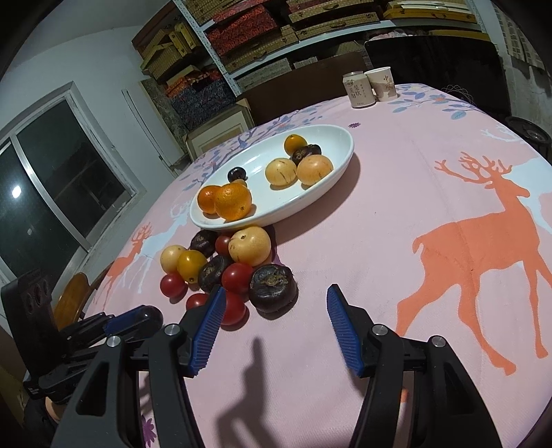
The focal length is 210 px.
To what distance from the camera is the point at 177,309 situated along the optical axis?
214 millimetres

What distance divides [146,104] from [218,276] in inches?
71.16

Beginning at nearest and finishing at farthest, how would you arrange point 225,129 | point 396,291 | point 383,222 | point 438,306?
1. point 438,306
2. point 396,291
3. point 383,222
4. point 225,129

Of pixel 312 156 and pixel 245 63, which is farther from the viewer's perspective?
pixel 245 63

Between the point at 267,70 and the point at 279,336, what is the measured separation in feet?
4.979

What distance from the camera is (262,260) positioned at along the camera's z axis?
199 mm

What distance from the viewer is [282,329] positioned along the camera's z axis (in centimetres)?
14.8

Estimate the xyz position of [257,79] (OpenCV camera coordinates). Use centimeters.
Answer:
(-14.0, -106.8, 116.6)

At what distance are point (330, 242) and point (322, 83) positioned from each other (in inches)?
50.97

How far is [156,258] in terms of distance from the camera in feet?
1.065

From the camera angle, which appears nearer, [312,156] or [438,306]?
[438,306]

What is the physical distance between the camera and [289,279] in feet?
0.521

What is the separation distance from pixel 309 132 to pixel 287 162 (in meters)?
0.123

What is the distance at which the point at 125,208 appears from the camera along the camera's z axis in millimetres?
1195

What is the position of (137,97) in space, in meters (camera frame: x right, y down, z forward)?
(-1.109, -1.095, 1.142)

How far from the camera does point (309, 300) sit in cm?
15.6

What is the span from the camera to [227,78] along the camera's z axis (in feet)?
3.833

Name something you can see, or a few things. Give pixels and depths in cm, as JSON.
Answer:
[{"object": "pink cloth", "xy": [396, 214], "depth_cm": 17.2}]
